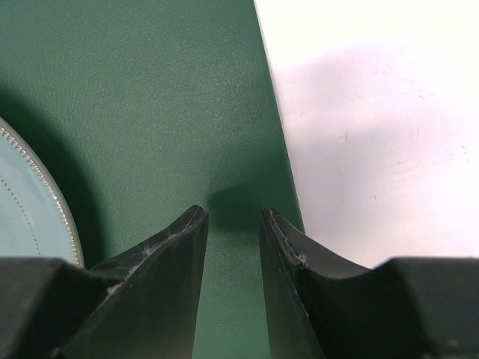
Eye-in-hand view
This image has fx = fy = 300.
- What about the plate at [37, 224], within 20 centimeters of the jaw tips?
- Yes
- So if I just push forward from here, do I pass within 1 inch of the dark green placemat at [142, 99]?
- No
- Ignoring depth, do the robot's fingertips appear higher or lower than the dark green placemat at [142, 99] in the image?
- Lower
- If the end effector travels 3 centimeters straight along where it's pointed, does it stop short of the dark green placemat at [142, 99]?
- Yes
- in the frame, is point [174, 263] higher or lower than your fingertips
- Lower
